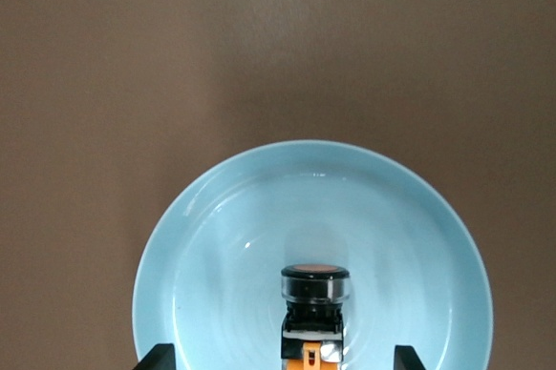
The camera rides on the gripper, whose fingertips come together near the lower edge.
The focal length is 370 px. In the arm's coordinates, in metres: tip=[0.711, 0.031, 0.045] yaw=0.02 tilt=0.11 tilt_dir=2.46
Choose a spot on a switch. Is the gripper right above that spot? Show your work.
Switch: at (311, 336)
Going straight down, the gripper lands at: (289, 356)
Gap right in the image ≈ 0.011 m
Gap up in the image ≈ 0.010 m
Image right, in the arm's axes = (cos(yaw), sin(yaw)) = (cos(0.02), sin(0.02)) = (1.000, 0.020)
Image up, in the arm's axes = (-sin(yaw), cos(yaw)) = (-0.020, 1.000)
Move = gap right * image right + gap up * image up = 0.011 * (1.000, 0.020) + 0.010 * (-0.020, 1.000) = (0.011, 0.010) m
Goal = tip + move = (0.711, 0.031) + (0.011, 0.010) = (0.722, 0.041) m
Length of the move = sqrt(0.011^2 + 0.010^2) = 0.015 m
Lined up (within 0.02 m)? 0.015 < 0.02, so yes
